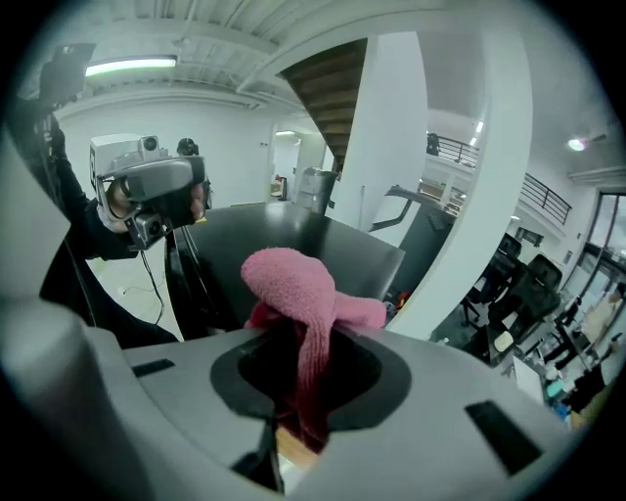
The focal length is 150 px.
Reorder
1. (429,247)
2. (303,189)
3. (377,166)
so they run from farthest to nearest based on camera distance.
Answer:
(303,189)
(377,166)
(429,247)

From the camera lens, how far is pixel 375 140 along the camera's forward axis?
1.088 m

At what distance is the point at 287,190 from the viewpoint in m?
4.575

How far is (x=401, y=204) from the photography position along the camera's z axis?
1.116 meters

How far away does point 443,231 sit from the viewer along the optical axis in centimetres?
89.6

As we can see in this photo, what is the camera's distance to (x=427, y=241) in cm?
100.2

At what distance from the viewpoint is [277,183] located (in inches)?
170.71

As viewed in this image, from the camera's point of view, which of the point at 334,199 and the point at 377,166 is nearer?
the point at 377,166

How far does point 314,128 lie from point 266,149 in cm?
134.4

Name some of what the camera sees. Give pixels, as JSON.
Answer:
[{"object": "cloth", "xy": [291, 286]}]

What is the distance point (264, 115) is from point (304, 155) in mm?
1443

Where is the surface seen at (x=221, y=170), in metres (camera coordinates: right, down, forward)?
(-1.884, -1.621, 2.636)

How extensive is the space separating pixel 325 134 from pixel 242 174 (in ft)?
6.535

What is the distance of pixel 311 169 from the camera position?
7.715ft

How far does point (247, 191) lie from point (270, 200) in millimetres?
878

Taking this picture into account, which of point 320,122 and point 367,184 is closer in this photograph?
point 367,184

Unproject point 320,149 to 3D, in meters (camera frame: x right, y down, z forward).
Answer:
(0.233, -2.441, 3.270)

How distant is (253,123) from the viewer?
2.539 metres
